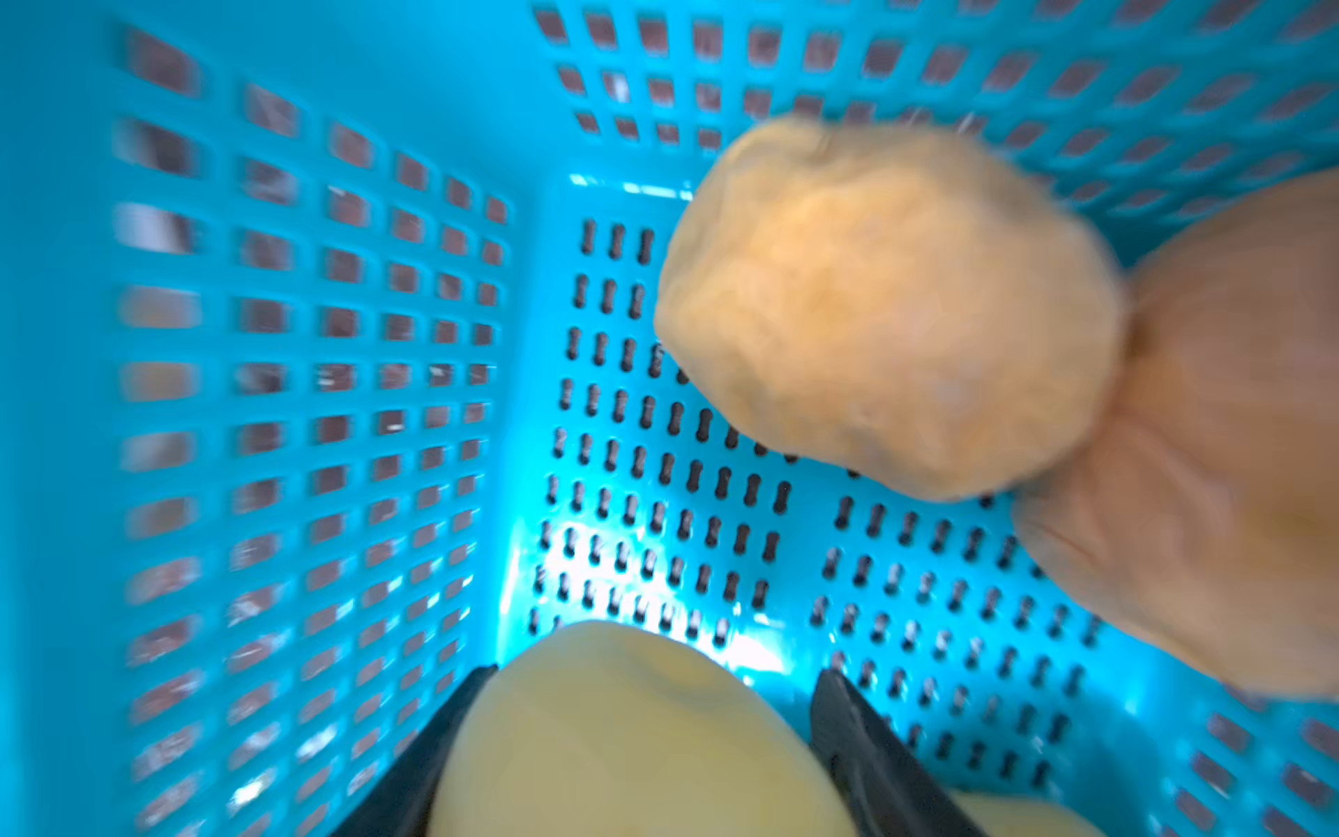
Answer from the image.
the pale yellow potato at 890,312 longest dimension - 0.084 m
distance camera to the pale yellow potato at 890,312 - 0.078 m
